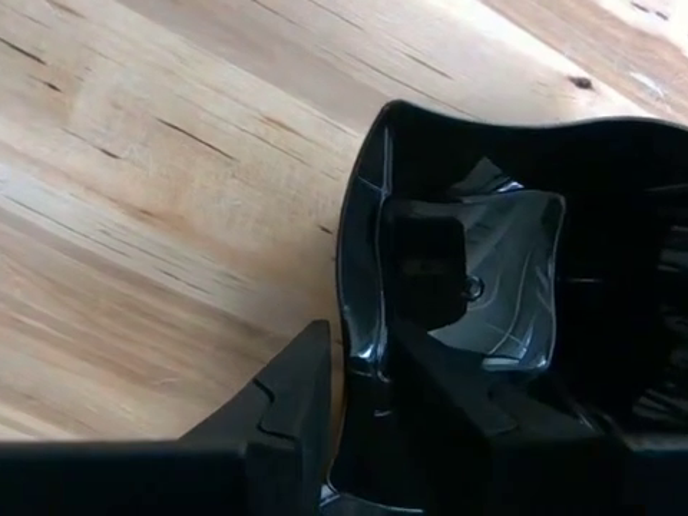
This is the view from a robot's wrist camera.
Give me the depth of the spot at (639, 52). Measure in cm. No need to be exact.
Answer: 13
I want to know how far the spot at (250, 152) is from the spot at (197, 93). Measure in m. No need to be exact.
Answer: 0.02
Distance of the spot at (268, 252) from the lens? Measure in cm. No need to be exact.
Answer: 12
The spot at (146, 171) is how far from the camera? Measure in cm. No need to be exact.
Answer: 11
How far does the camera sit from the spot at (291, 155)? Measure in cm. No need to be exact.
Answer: 12
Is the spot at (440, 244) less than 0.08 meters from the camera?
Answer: no
